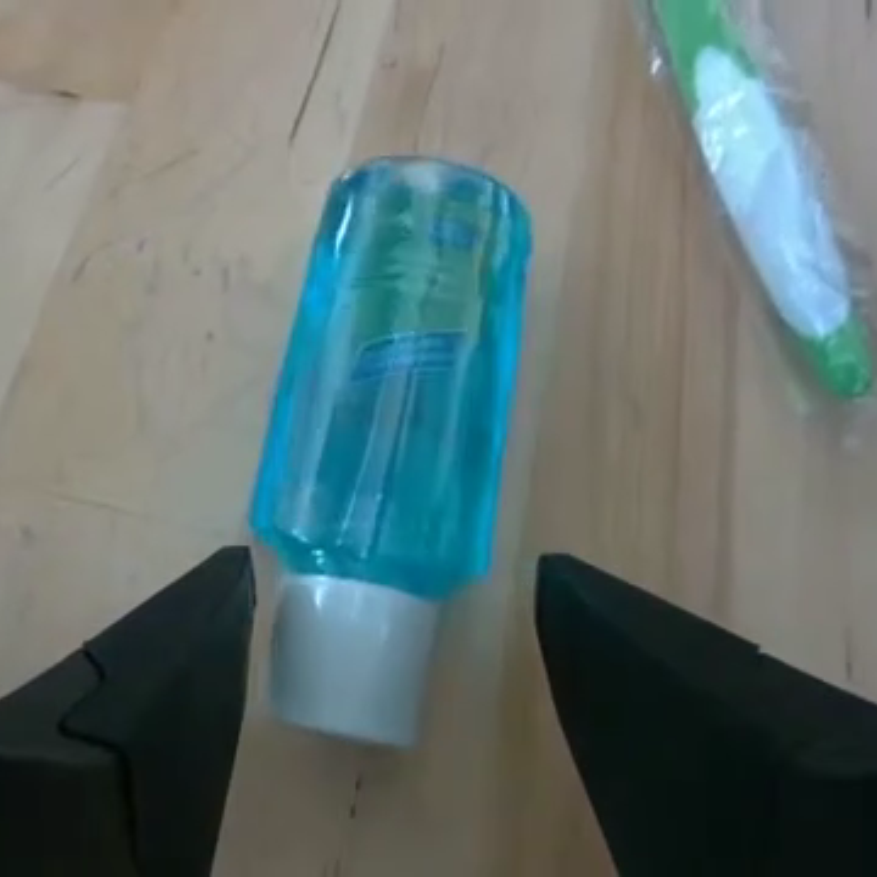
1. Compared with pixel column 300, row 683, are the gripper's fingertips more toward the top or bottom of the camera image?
top
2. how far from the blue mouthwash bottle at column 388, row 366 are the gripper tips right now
31 millimetres
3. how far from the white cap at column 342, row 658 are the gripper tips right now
13 millimetres
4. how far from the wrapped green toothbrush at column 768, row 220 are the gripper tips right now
92 millimetres
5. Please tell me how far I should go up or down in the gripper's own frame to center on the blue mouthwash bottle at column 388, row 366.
up 27 millimetres
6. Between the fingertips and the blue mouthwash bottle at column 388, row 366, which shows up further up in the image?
the blue mouthwash bottle at column 388, row 366
